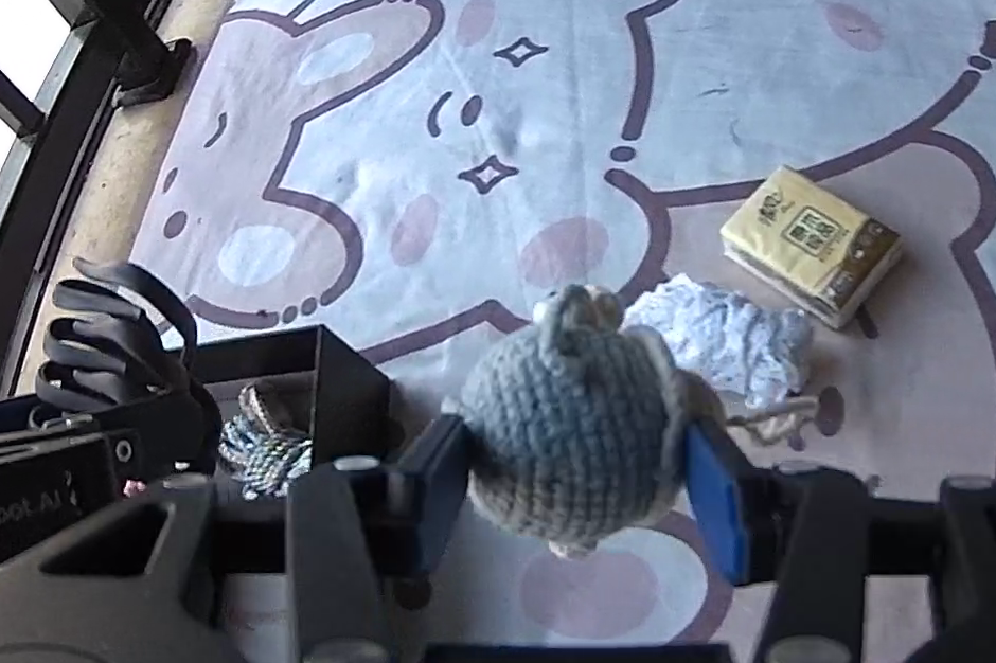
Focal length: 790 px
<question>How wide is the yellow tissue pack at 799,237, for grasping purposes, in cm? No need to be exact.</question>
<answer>8 centimeters</answer>
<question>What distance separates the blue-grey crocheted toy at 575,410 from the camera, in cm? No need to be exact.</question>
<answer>12 centimeters</answer>
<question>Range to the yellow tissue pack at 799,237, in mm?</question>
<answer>364 millimeters</answer>
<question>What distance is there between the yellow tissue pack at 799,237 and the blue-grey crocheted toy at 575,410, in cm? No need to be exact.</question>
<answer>26 centimeters</answer>
